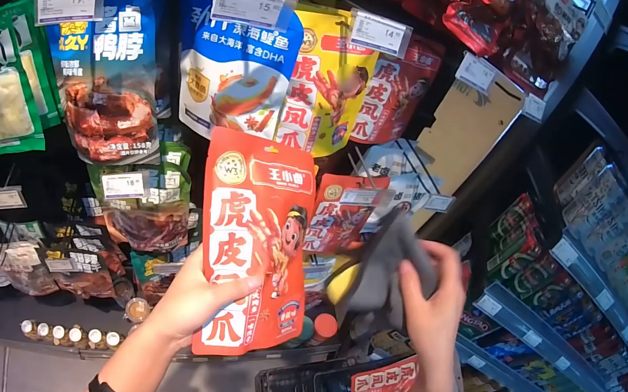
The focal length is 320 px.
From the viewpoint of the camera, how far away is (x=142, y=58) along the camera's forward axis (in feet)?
1.108

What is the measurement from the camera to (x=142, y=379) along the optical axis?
244mm

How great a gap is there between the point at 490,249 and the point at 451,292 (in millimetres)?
542

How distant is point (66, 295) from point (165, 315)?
1.214 m

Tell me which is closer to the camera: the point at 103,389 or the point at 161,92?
the point at 103,389

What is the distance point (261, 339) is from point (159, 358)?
4.93 inches

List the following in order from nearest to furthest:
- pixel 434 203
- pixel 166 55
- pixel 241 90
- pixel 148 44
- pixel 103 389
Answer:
pixel 103 389, pixel 148 44, pixel 241 90, pixel 166 55, pixel 434 203

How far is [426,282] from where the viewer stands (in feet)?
1.090

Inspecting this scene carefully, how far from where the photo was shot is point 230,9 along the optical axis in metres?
0.274

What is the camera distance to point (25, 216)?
0.787 meters

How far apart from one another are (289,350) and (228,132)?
1222 mm

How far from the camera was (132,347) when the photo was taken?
244 mm

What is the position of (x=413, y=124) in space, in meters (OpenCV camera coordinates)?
(0.329, -0.235, 0.985)

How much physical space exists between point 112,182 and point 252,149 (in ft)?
0.809

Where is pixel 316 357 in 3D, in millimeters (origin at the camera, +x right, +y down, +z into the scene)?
(34, 779, 1412)

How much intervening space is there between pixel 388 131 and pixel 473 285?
432mm

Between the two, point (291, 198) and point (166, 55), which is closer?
point (291, 198)

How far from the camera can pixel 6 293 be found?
866 mm

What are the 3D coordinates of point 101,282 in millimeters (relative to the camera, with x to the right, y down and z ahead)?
(-591, 234, 724)

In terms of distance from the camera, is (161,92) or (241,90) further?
(161,92)

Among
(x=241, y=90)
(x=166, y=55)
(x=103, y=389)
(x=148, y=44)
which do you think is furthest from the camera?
(x=166, y=55)

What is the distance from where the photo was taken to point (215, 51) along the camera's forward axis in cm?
38.8

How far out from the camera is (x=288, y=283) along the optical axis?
379 mm
